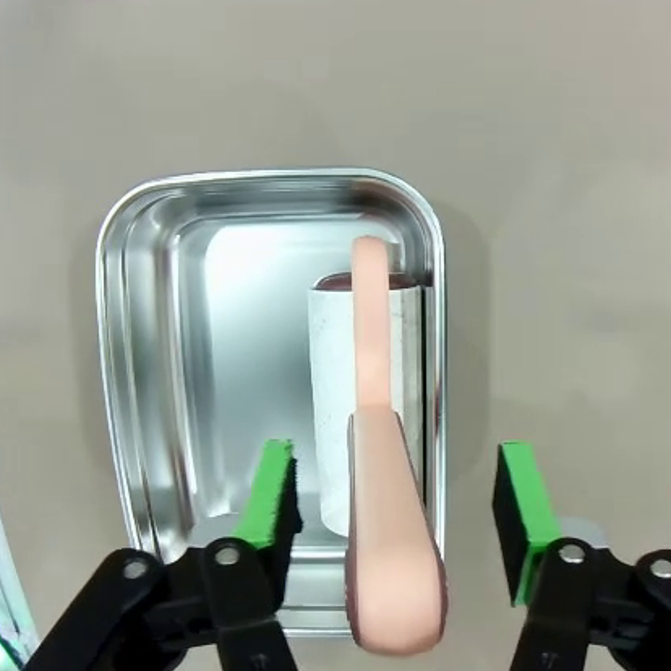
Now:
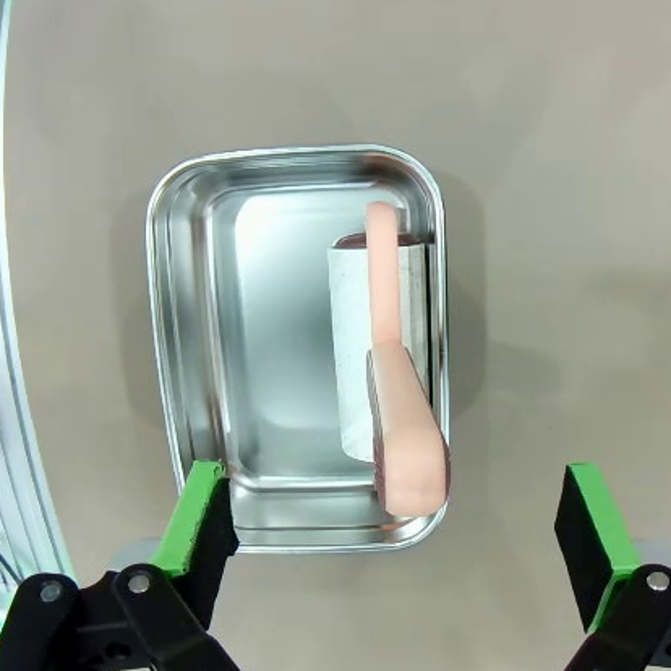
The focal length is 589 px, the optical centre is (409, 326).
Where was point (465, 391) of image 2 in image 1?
[465, 453]
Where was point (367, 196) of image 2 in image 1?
[355, 229]
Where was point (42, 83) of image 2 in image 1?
[4, 93]
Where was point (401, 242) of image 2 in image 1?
[393, 284]
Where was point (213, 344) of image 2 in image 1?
[178, 393]
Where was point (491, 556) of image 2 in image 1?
[489, 631]
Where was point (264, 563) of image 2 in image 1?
hidden
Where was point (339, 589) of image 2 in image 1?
[319, 662]
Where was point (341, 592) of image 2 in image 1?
[321, 665]
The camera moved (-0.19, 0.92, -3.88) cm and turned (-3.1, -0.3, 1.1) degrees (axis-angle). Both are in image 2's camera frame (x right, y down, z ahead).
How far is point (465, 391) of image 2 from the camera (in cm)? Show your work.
Match in image 1: (465, 453)
Lens distortion: small
Without the rotation = (465, 453) rotated by (3.1, 0.3, -1.1) degrees = (470, 419)
Parallax in y = 419 - 391 = 28 px
Pixels from centre = 419 - 326 = 93 px
Depth = (focal length * move down - pixels from centre * move ahead) / parallax = (589 * 0.92 - 93 * (-3.88)) / 28 = (541.88 - (-360.84)) / 28 = 902.72 / 28 = 32.2 cm
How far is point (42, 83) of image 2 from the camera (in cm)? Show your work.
Match in image 1: (4, 93)
Lens distortion: too large to triangulate
Depth by eye ~ 26.7 cm
